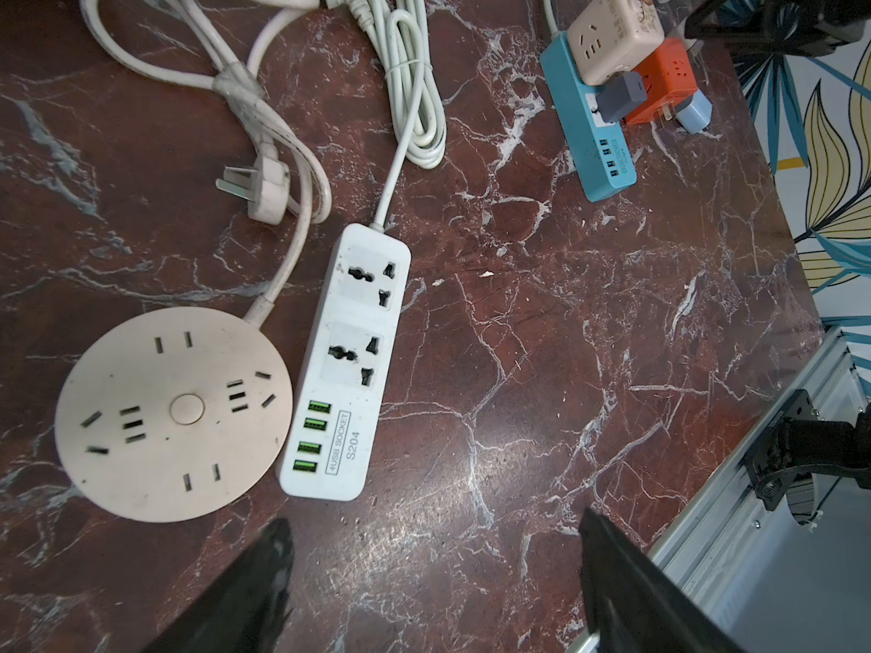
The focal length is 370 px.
Q1. In 3D, how far are the fingertips from the round pink socket disc at (x=171, y=414)?
A1. 6.4 inches.

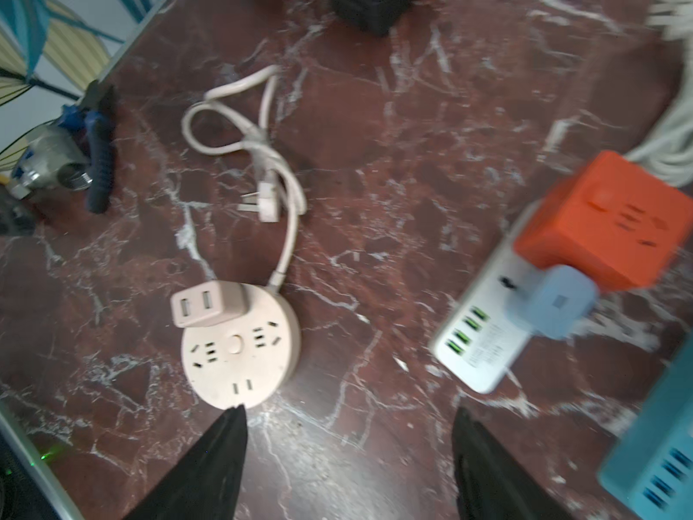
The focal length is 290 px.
Q2. In 3D, how far are the fingertips from the orange cube at (x=605, y=220)?
A2. 7.3 inches.

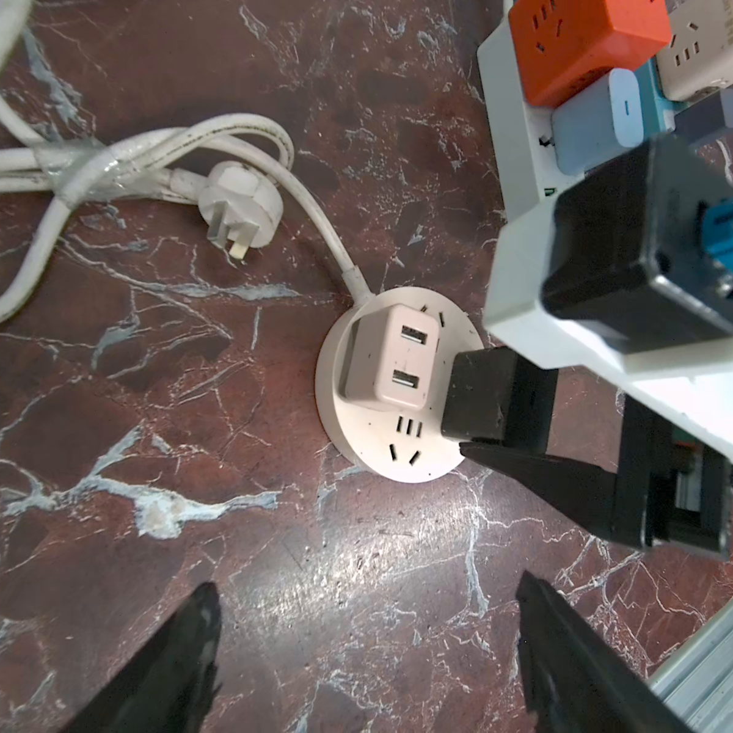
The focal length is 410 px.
Q3. In 3D, how far are the fingertips from the beige cube socket?
A3. 16.3 inches.

